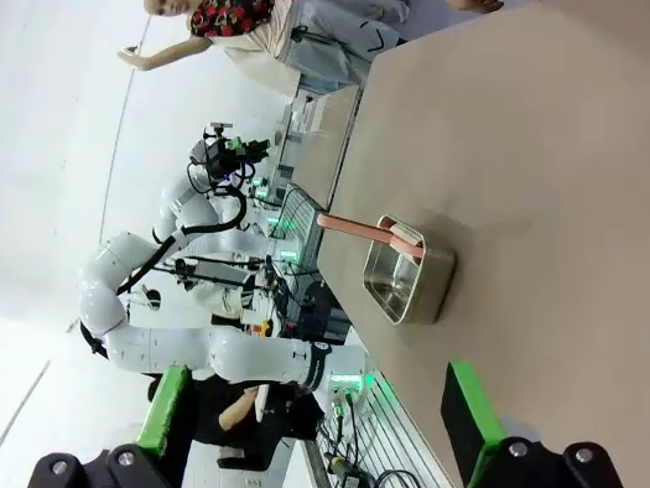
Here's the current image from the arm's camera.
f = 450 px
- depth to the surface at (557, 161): 42.7 centimeters.
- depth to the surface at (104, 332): 93.0 centimeters.
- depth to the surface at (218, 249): 211.4 centimeters.
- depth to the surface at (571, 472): 8.0 centimeters.
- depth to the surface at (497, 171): 53.2 centimeters.
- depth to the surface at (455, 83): 67.8 centimeters.
